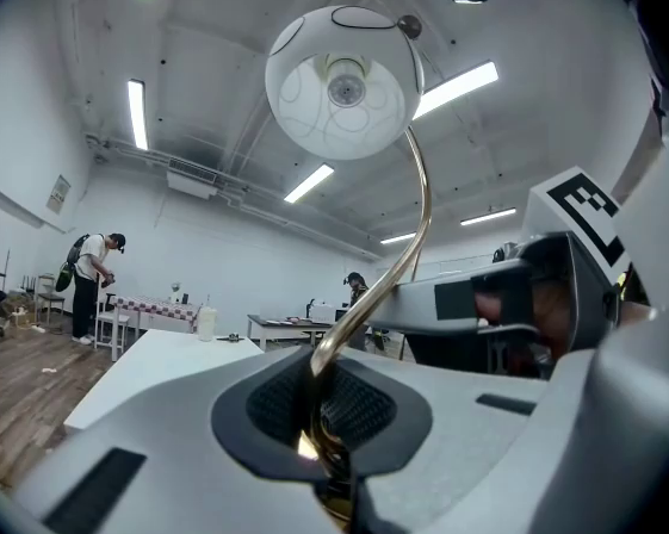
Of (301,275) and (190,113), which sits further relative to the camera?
(301,275)

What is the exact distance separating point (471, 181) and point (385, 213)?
2.42 metres

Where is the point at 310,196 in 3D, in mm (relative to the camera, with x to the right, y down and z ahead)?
(-585, -1800, 4323)

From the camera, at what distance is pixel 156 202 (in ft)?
7.86

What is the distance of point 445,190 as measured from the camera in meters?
3.84

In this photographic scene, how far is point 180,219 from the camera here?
108.07 inches

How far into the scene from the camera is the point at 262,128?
2057 mm

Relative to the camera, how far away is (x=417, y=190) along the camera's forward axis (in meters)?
3.97

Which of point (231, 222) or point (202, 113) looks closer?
point (202, 113)

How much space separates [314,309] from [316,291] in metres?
2.52

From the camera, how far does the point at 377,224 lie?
545.7 centimetres

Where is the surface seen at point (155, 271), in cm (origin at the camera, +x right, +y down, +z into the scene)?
(-325.8, 10.2, 239.7)

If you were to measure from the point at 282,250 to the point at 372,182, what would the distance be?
2687mm

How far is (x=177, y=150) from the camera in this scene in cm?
220.2

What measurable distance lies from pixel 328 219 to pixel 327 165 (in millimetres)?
2992

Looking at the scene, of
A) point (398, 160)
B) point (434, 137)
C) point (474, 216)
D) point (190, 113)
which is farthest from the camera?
point (474, 216)

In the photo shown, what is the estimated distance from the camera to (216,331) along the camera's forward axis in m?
3.12
